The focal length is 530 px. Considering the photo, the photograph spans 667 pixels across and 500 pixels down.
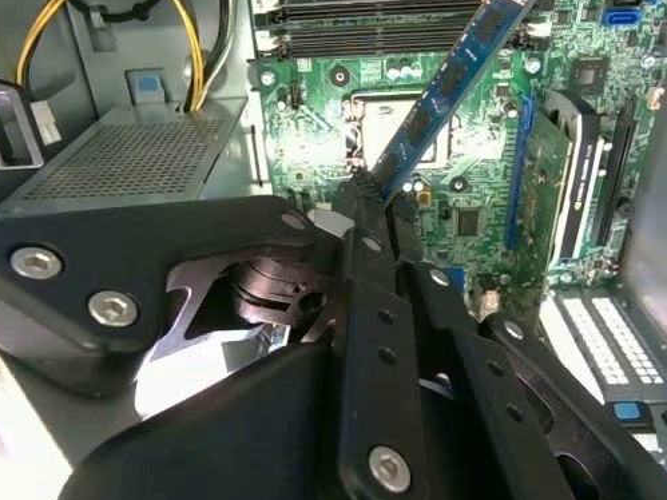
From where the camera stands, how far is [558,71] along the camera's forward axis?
0.310m

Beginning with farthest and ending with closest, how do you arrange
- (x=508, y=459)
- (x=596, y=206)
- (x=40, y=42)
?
1. (x=596, y=206)
2. (x=40, y=42)
3. (x=508, y=459)

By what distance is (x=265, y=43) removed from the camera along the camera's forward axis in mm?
291

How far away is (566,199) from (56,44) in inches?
11.43

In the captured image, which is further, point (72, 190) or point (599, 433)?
point (72, 190)

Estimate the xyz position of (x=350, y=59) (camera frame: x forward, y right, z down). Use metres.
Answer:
(0.309, 0.010, -0.111)

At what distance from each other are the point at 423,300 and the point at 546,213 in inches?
8.15

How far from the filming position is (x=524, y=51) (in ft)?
0.993

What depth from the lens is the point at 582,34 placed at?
0.978ft

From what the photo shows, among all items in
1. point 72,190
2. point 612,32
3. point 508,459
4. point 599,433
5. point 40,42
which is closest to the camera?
point 508,459

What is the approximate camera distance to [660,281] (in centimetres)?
33.7

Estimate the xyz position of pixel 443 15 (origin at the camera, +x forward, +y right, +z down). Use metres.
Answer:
(0.292, 0.061, -0.130)

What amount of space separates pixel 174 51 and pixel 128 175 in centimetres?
11.5

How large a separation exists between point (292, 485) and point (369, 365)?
22 mm

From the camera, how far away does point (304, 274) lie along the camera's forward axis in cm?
11.7

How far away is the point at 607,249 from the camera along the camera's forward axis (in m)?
0.376

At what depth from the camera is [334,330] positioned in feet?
0.297

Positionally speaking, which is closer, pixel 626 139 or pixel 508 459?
pixel 508 459

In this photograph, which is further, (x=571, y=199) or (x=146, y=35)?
(x=146, y=35)

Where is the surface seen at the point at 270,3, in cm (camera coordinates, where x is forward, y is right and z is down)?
(27.5, -3.3, -12.9)

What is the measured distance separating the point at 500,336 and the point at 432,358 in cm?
1.9

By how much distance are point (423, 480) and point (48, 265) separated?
0.188 ft

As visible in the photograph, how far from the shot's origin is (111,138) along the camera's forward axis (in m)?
0.288
